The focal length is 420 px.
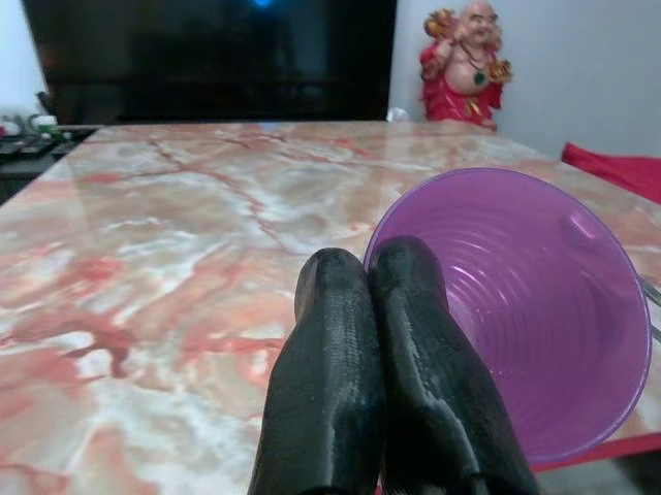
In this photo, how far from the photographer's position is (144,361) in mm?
284

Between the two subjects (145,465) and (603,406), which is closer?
(603,406)

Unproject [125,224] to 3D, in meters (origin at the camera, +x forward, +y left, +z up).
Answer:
(0.473, 0.240, 0.025)

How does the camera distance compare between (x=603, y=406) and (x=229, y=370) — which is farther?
(x=229, y=370)

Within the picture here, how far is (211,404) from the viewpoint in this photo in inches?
9.97

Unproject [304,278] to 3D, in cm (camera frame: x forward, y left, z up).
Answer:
(10.2, 0.8, -0.8)

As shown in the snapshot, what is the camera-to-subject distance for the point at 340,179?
0.625 meters

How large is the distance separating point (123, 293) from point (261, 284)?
11.7 centimetres

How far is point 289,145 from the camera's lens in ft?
2.595

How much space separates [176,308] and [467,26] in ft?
4.315

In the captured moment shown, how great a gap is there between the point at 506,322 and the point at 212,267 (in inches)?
11.94

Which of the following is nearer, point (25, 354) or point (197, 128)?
point (25, 354)

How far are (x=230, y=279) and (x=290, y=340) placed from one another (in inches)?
12.46

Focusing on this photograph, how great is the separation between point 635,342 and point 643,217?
546mm

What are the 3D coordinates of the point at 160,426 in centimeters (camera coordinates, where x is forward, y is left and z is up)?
(23.9, 10.1, -10.5)

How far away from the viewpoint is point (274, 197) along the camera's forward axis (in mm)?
555

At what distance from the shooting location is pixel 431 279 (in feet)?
0.283

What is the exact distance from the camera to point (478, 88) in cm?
136.2

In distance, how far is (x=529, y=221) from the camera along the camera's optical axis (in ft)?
0.434

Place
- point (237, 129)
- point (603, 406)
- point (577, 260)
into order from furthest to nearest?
point (237, 129), point (577, 260), point (603, 406)

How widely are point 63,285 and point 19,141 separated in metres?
1.129

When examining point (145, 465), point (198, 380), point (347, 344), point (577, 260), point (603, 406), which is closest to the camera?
point (347, 344)

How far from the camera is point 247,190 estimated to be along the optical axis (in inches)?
22.67
